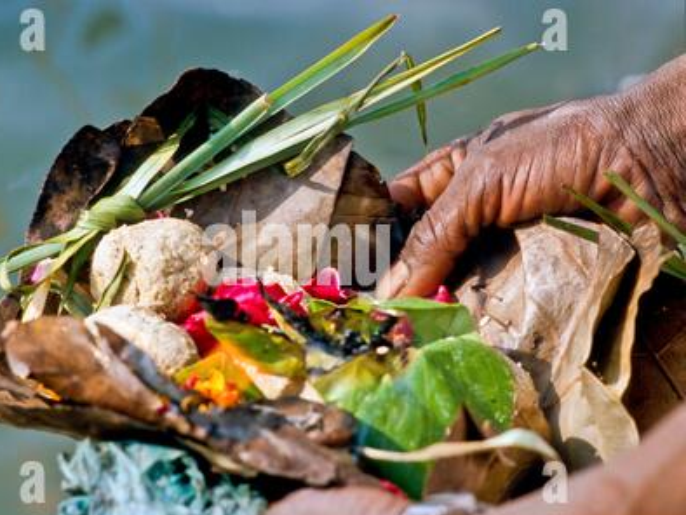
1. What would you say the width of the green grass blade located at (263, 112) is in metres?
Maybe 0.007m.
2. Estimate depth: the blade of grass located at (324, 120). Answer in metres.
About 0.675m.
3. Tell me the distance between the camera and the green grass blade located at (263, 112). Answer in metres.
0.675m.
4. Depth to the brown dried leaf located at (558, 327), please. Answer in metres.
0.630m, roughly.
